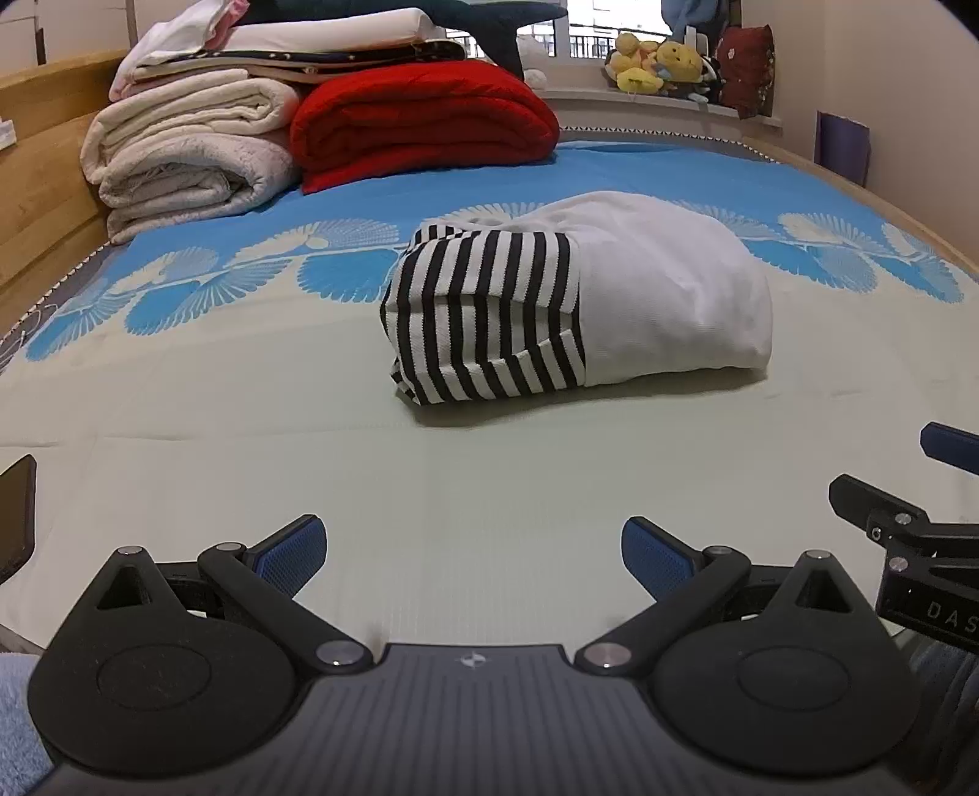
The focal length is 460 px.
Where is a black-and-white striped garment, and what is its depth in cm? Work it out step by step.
Position in the image: (477, 308)
Edge pixels: (380, 318), (578, 300)
Size in pixels = √((578 − 380)² + (318 − 300)²) = 199 px
Real size ≈ 13.8 cm
Depth = focal length × real size / size in pixels = 460 × 13.8 / 199 = 31.9 cm
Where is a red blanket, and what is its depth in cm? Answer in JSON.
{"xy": [389, 120], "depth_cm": 81.3}
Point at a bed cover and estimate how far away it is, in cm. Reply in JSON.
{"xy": [208, 394], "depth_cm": 37.4}
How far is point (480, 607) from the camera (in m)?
0.220
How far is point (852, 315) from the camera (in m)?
0.406
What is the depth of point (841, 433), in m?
0.280
